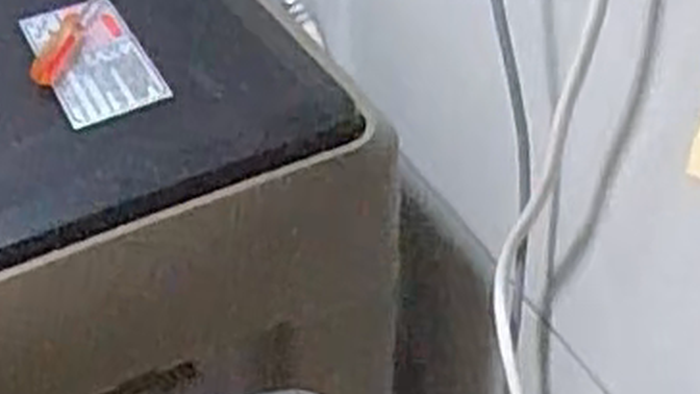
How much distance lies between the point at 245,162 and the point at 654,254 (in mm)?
237

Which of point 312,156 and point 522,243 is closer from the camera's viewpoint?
point 312,156

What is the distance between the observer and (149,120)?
62.9 centimetres

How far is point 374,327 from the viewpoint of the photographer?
25.73 inches

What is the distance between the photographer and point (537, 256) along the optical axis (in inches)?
26.85

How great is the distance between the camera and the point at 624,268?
26.14 inches

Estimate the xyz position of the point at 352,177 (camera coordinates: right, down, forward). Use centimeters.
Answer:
(0.1, -1.1, 62.1)

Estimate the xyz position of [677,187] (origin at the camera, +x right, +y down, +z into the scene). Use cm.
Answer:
(17.7, -0.5, 63.0)

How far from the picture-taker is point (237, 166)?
23.83 inches

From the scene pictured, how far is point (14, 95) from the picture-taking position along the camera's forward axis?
637mm

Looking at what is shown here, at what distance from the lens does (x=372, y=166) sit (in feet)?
2.031

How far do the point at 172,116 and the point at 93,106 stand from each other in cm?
4.7

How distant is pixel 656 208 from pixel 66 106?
34.0cm

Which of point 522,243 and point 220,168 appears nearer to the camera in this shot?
point 220,168

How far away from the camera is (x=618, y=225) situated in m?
0.657

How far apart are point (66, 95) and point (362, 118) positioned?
176 mm

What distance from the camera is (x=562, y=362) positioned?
693 mm

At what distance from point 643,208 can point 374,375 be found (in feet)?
0.597

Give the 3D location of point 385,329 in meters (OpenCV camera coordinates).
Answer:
(0.020, 0.077, 0.655)

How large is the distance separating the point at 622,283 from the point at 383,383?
150 mm
